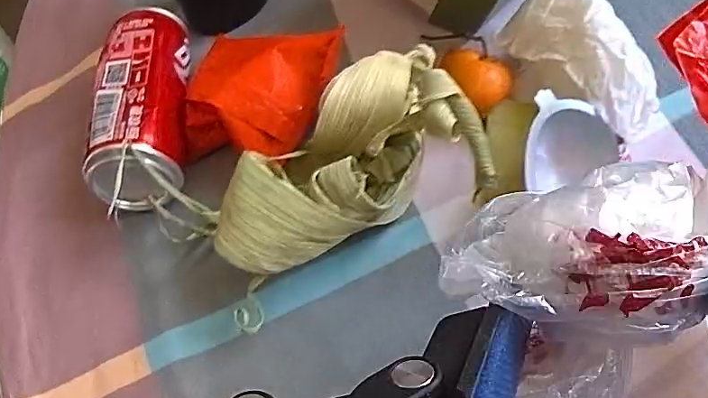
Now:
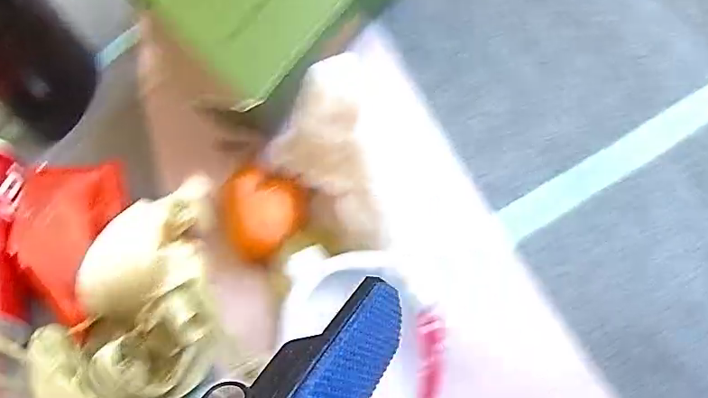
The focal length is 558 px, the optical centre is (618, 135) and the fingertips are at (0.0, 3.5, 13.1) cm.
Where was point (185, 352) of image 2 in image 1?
[400, 182]
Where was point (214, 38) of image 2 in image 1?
out of view
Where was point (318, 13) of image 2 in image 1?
out of view
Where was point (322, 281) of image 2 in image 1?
[554, 113]
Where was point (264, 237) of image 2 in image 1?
[489, 93]
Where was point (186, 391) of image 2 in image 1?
[390, 219]
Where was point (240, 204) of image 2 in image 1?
[465, 68]
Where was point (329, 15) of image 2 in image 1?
out of view
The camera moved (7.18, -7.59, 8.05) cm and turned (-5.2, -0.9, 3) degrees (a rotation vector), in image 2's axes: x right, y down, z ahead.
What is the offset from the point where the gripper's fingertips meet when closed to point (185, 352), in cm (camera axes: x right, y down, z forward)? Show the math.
Match in image 1: (400, 182)
Lens distortion: too large to triangulate
Depth ~ 14.9 cm
Right of the camera ~ -16.1 cm
Down from the camera ~ 8.1 cm
Offset = (right, down, depth) - fingertips = (-16.1, 8.1, 14.9) - (0.0, 3.5, 13.1) = (-16.1, 4.6, 1.8) cm
Would closing now pinch that exact spot? no
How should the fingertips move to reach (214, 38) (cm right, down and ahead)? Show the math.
Match in image 1: out of view, so can't triangulate
Depth ~ 15.4 cm
Right of the camera ~ -14.0 cm
Down from the camera ~ -3.4 cm
Offset = (right, down, depth) - fingertips = (-14.0, -3.4, 15.4) - (0.0, 3.5, 13.1) = (-14.0, -6.9, 2.3) cm
Would closing now pinch that exact spot? no
